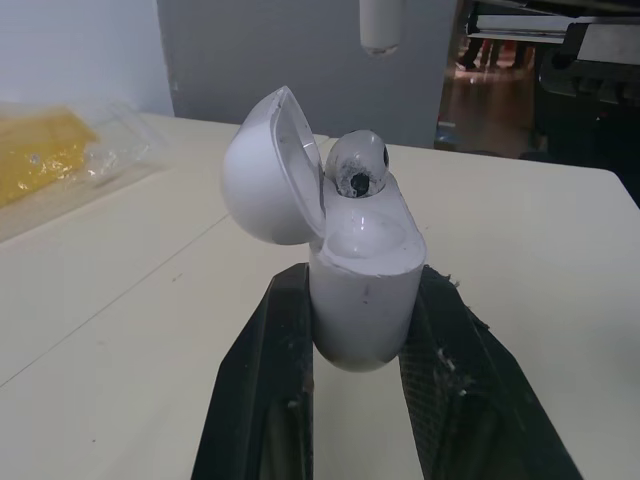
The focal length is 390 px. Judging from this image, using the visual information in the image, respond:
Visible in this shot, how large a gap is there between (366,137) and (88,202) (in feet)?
1.306

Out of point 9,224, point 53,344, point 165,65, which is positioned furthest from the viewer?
point 165,65

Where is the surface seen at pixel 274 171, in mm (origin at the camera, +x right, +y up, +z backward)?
(-7, 11, -60)

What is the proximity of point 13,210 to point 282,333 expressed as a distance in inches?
16.30

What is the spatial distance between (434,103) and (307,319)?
668 millimetres

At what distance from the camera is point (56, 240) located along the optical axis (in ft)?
1.087

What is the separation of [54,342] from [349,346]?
23.1 cm

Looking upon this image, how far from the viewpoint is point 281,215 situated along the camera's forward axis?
0.207ft

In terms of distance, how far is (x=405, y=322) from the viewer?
7.2 cm

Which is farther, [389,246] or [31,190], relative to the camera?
[31,190]

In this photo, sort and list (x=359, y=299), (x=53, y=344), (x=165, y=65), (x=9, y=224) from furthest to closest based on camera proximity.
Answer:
(x=165, y=65), (x=9, y=224), (x=53, y=344), (x=359, y=299)

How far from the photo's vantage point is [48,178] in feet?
1.318

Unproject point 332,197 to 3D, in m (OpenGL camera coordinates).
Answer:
(0.002, 0.008, -0.073)

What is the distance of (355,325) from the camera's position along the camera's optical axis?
0.070m

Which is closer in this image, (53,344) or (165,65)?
(53,344)

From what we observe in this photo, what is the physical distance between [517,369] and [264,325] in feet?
0.137

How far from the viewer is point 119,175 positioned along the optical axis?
0.440 meters

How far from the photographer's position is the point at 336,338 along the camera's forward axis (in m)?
0.073

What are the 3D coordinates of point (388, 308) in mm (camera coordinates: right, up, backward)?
(12, -12, -68)

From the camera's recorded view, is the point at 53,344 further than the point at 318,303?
Yes

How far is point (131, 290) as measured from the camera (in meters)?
0.276

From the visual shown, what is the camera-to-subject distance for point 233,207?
6.6cm
